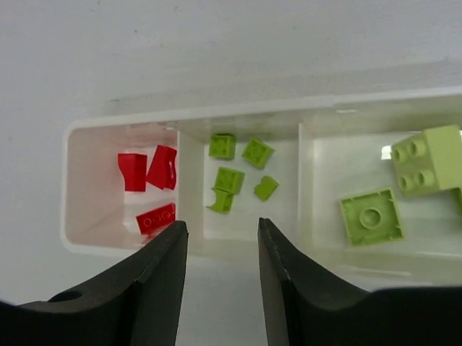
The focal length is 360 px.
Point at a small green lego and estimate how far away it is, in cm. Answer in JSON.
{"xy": [257, 152], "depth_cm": 25.3}
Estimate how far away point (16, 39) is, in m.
0.391
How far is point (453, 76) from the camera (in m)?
0.219
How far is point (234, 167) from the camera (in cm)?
27.2
